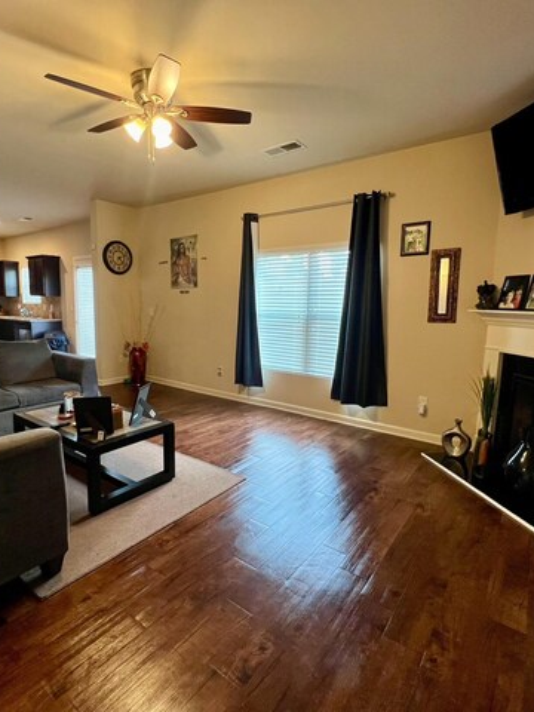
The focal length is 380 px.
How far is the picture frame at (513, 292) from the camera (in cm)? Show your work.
Edges: (517, 275), (509, 310)
True size ≈ 26.6 cm
Size in the image = √((517 - 509)² + (310 - 275)²) = 36 px
Distance = focal length × true size / size in the image = 380 × 26.6 / 36 = 280.8 cm
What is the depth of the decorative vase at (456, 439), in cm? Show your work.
Edges: (459, 418), (459, 460)
True size ≈ 32.9 cm
Size in the image = 460 - 418 = 42 px
Distance = focal length × true size / size in the image = 380 × 32.9 / 42 = 297.7 cm
